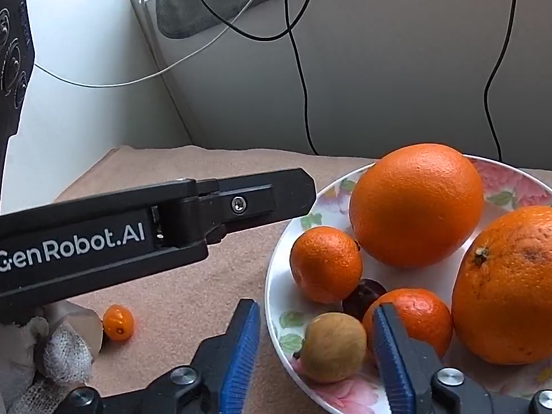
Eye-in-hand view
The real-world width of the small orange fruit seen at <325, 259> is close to 34 mm.
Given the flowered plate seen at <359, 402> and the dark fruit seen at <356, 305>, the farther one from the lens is the dark fruit.
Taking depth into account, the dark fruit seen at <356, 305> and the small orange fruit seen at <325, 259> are 29 mm apart.
